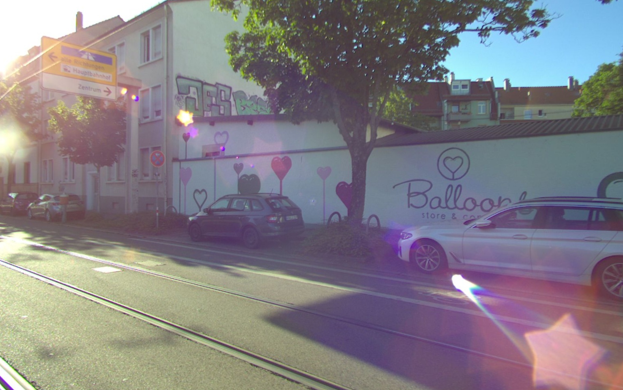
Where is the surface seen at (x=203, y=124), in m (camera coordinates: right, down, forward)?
(-5.11, -3.20, 18.63)

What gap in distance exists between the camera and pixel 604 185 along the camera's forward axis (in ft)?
31.3

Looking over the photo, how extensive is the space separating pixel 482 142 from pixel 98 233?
1442cm

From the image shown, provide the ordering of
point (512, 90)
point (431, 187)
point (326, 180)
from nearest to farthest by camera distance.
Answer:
point (431, 187) → point (326, 180) → point (512, 90)

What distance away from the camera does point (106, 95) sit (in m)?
16.6

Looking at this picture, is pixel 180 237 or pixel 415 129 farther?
pixel 415 129

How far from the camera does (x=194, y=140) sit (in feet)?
62.4

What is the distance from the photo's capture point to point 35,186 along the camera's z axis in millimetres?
30770

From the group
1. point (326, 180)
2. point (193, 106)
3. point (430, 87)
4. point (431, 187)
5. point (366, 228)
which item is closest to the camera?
point (366, 228)

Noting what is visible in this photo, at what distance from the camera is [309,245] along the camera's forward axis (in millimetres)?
11399

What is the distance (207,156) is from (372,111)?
10755 millimetres

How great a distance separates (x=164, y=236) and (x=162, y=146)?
710 centimetres

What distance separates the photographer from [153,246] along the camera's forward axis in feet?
37.5

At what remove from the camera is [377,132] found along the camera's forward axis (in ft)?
33.0

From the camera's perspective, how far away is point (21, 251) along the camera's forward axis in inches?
374

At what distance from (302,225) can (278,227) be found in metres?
0.92

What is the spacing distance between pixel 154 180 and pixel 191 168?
11.3ft

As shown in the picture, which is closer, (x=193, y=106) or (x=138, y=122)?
(x=138, y=122)

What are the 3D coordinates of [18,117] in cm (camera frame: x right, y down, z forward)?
(-2126, -549, 2775)

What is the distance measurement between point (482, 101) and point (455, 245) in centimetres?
5558

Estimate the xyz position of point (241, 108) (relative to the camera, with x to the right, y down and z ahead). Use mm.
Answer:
(-4097, -4906, 23293)

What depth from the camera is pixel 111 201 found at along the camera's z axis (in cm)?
2331

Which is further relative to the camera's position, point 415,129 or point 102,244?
point 415,129
